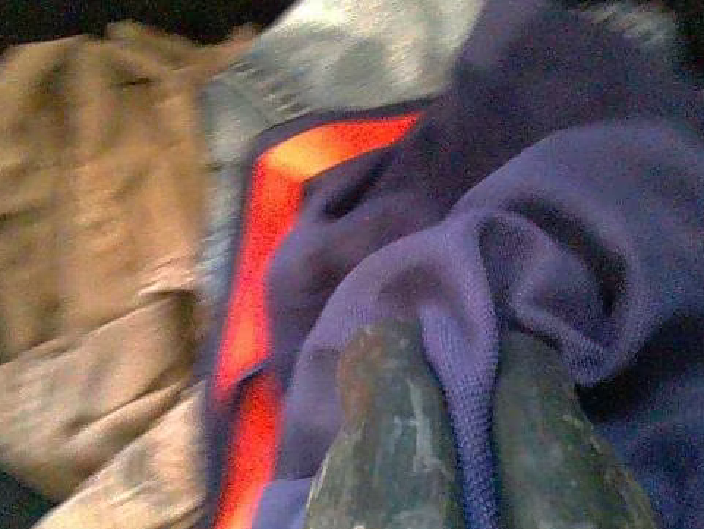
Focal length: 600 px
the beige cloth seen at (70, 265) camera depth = 178 millimetres
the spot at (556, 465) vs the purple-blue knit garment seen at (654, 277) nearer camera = the spot at (556, 465)
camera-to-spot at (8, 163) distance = 173 millimetres
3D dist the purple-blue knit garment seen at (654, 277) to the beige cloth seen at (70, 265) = 156 millimetres
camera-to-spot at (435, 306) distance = 84 millimetres
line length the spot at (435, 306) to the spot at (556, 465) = 29 millimetres
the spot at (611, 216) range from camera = 99 millimetres
